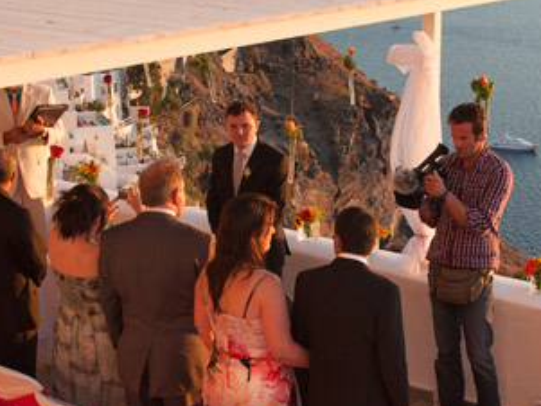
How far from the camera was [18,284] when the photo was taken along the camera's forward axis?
586cm

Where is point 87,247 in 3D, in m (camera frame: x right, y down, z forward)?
(-0.90, 0.22, 5.47)

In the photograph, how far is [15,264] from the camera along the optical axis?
5816 millimetres

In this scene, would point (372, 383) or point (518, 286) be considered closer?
point (372, 383)

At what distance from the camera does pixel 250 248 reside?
15.1ft

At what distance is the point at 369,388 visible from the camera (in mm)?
4769

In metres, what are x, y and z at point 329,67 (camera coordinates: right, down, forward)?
(4.27, -9.69, 78.39)

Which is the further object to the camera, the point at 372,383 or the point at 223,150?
the point at 223,150

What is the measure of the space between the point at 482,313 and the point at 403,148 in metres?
1.31

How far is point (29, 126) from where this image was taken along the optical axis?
7266 mm

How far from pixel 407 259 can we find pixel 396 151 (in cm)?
67

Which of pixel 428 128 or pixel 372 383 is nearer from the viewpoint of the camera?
pixel 372 383

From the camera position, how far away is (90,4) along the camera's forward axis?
21.0ft

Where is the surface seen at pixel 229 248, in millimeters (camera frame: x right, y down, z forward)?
(-172, 193, 4631)

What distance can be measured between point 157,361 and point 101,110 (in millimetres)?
21660

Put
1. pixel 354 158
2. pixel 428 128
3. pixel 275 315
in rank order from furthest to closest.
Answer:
pixel 354 158 > pixel 428 128 > pixel 275 315

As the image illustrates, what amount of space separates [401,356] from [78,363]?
1.94 m

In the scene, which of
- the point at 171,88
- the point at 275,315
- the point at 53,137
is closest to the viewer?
the point at 275,315

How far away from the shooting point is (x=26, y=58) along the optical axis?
4.89 m

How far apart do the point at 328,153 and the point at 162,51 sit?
63.7 meters

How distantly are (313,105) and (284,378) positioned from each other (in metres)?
68.5

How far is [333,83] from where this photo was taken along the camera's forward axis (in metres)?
75.6

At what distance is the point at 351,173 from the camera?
69.7 meters
